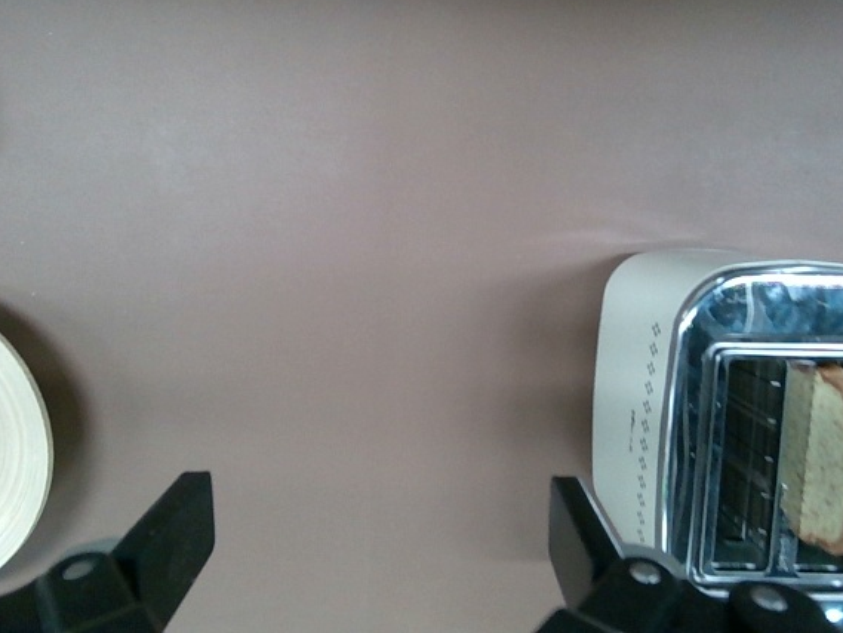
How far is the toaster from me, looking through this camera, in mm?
341 mm
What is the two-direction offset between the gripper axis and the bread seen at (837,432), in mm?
right 248 mm, down 45 mm
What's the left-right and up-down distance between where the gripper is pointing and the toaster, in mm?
right 179 mm, up 9 mm
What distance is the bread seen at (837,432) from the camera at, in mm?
323 mm
